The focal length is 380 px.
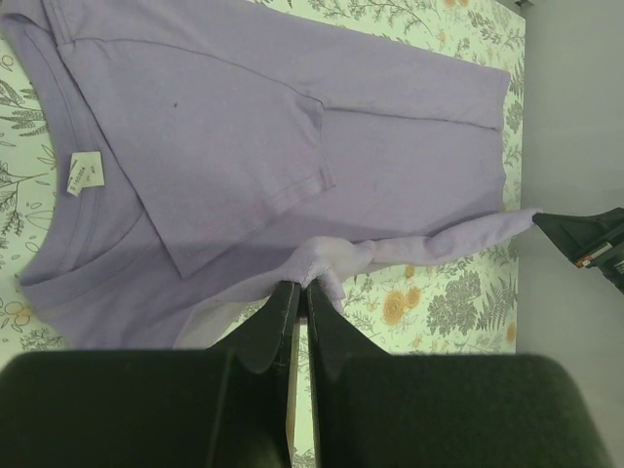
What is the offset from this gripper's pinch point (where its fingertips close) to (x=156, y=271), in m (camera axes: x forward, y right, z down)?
(0.151, -0.115, 0.009)

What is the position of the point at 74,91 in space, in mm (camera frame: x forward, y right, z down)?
(265, -161, -103)

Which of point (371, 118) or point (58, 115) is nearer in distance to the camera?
point (58, 115)

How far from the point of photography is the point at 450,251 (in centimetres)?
53.1

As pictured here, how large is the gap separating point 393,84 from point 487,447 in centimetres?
49.4

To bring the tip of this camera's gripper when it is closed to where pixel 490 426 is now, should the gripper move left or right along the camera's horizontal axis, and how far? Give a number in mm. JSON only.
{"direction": "right", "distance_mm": 16}

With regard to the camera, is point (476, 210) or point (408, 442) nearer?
point (408, 442)

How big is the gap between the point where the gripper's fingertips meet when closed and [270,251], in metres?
0.217

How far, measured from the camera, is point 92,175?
0.892 ft

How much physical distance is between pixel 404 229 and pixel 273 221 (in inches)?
8.19

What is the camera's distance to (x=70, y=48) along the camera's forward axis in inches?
10.28

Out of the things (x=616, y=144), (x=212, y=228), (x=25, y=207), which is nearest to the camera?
(x=25, y=207)

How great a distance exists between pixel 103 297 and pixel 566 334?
77.6cm

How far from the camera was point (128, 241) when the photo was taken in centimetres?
29.0

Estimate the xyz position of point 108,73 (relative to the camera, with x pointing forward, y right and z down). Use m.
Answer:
(0.276, -0.143, -0.120)

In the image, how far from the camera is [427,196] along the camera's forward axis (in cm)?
52.6

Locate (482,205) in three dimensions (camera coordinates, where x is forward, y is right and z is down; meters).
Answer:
(0.618, 0.289, -0.052)

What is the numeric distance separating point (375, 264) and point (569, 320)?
18.69 inches

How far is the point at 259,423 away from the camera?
0.175 ft

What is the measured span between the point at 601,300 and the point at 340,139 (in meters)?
0.574

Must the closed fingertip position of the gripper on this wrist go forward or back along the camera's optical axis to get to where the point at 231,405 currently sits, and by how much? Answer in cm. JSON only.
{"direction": "back", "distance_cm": 11.4}

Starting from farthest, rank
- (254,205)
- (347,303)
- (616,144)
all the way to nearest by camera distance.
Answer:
(616,144) → (347,303) → (254,205)

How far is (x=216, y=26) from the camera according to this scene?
1.064 ft

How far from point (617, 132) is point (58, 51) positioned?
2.551 feet

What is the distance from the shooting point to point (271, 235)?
36.4cm

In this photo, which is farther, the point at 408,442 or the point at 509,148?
the point at 509,148

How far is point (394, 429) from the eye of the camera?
2.9cm
